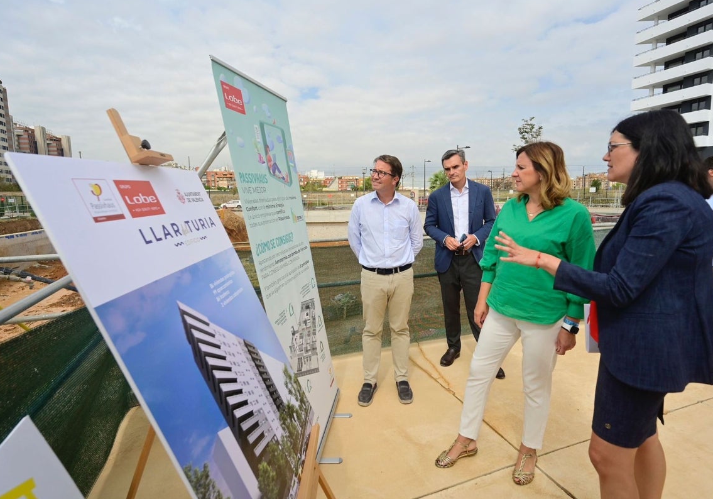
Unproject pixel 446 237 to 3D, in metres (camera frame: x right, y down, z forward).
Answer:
(0.83, -0.11, 3.63)

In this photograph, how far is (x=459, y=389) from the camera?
11.5 feet

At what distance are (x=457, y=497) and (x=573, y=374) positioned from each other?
2113 millimetres

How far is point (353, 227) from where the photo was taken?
11.1 feet

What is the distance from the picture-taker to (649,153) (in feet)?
4.88

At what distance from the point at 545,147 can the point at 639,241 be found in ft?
3.06

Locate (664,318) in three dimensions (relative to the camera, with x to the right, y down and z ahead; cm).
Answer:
(113, 25, 144)

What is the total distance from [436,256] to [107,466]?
303 centimetres

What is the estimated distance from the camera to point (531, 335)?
2222 mm

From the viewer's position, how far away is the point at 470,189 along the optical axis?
3749mm

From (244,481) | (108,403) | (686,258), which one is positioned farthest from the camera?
(108,403)

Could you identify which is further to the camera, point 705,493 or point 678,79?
point 678,79

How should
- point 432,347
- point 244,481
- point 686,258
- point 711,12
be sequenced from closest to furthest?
point 244,481 < point 686,258 < point 432,347 < point 711,12

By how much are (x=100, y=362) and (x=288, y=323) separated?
4.02 ft

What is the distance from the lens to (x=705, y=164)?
141 cm

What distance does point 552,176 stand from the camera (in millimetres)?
2142

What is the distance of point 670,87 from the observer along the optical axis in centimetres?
3996

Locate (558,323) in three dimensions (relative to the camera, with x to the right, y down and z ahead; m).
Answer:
(1.13, 0.41, 2.21)

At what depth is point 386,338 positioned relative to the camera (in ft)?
14.7

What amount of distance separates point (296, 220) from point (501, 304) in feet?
4.94

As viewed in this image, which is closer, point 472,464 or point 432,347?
point 472,464

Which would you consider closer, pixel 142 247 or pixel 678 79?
pixel 142 247

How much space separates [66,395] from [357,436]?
178 centimetres
